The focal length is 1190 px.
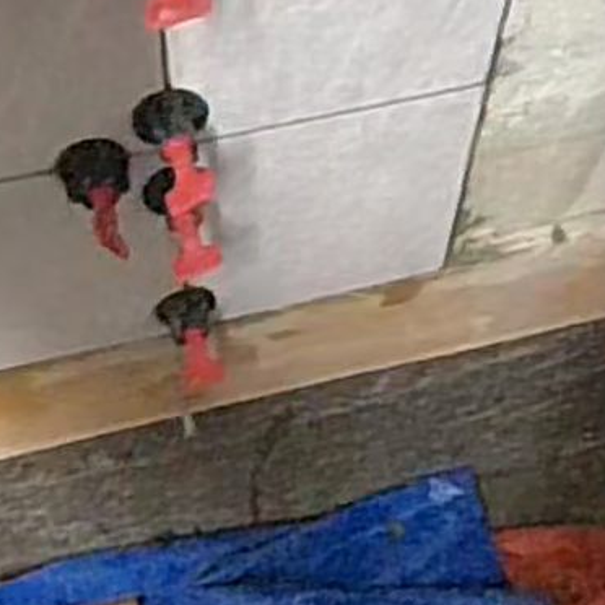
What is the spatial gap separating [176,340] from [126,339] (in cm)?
3.1

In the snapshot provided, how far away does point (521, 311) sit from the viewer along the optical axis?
2.451 ft

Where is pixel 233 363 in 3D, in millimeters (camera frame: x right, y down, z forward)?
(-41, 37, 704)

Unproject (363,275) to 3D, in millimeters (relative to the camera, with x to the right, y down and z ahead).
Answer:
(34, -15, 670)

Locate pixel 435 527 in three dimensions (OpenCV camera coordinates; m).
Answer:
(0.110, 0.187, 0.971)

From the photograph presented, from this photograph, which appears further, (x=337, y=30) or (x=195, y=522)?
(x=195, y=522)

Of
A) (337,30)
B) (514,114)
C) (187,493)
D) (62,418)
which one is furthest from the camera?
(187,493)

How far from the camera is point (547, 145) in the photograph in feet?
2.158

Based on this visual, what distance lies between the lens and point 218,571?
0.941 m

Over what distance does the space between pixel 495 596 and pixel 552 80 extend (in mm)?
491

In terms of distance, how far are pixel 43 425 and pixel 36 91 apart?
0.259 m

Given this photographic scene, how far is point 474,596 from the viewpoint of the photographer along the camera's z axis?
958mm

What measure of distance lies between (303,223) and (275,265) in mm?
33

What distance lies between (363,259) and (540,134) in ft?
0.379

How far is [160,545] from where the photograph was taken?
0.928 meters

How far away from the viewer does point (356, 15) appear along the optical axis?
508 mm

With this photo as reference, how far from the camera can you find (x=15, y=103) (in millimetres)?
496

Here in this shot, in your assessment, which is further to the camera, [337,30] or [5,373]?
[5,373]

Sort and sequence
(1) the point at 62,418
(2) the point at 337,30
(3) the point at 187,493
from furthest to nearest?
(3) the point at 187,493
(1) the point at 62,418
(2) the point at 337,30

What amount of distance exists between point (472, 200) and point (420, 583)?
1.327 ft

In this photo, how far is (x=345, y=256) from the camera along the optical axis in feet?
2.111

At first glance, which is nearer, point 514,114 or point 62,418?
point 514,114

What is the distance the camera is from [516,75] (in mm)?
606
